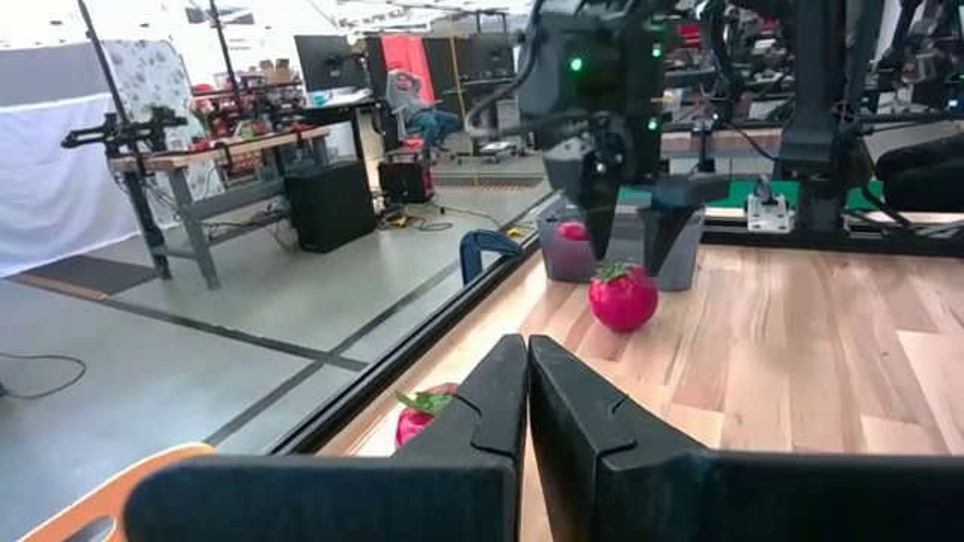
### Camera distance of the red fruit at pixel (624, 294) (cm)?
46.8 cm.

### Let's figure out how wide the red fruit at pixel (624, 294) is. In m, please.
0.065 m.

